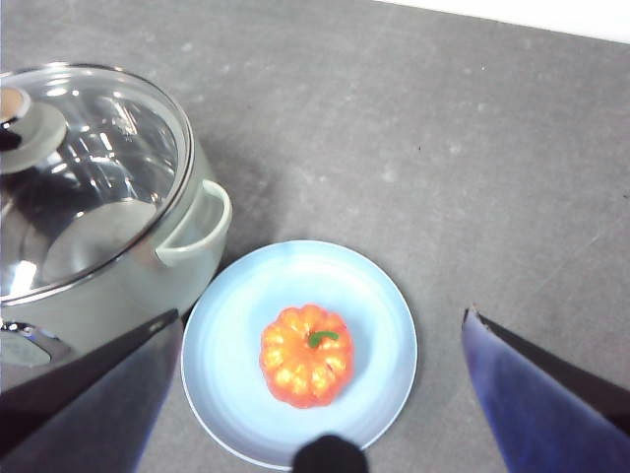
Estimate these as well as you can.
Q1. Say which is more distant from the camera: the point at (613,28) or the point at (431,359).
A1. the point at (613,28)

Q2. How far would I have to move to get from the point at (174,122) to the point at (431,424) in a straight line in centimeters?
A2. 32.6 cm

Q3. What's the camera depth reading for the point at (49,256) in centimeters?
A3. 43.4 cm

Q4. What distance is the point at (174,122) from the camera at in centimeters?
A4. 37.0 cm

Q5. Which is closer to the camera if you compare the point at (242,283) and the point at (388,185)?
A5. the point at (242,283)

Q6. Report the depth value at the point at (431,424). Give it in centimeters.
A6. 36.4 cm

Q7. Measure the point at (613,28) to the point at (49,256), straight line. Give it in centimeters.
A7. 75.5 cm

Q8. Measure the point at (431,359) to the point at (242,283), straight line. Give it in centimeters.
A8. 18.7 cm

